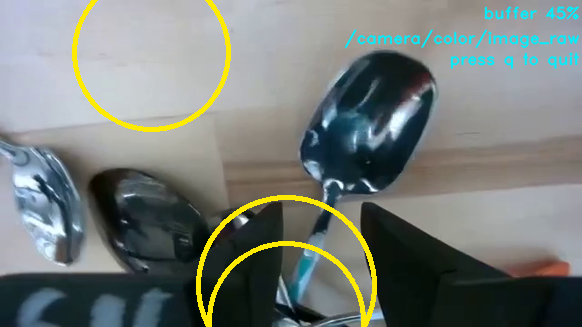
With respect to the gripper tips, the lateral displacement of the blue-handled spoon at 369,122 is 1.4 centimetres to the right.
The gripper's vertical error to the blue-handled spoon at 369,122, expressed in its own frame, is 3.5 centimetres up.
